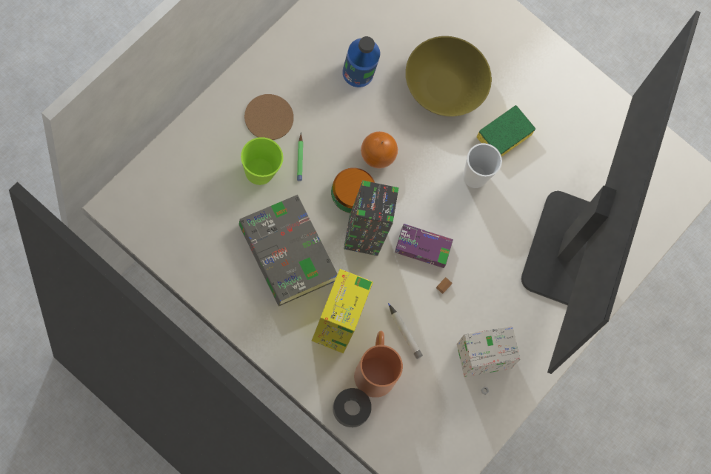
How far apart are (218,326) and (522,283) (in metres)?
0.59

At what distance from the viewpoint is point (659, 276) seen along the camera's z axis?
381.6 centimetres

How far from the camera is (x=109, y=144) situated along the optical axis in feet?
9.27

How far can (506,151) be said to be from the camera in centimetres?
296.0

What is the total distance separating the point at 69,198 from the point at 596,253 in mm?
1005

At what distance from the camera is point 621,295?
2917 mm

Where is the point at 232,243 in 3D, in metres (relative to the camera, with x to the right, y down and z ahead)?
(-0.234, 0.012, 2.851)

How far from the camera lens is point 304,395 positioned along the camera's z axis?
2774mm

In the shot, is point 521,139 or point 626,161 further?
point 521,139

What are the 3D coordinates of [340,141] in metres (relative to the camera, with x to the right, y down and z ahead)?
(-0.030, -0.190, 2.945)

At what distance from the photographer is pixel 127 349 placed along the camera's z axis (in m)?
2.78

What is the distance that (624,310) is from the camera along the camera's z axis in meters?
3.77

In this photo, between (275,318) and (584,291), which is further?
(275,318)

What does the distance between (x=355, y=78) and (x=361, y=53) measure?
7.8cm

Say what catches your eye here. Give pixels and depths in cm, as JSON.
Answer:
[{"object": "box", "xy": [488, 351], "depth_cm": 276.7}, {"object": "block", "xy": [444, 285], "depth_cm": 286.4}]

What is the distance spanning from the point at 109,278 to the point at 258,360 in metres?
0.44

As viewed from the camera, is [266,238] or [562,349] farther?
[266,238]

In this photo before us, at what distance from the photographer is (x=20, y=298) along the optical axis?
3588 millimetres
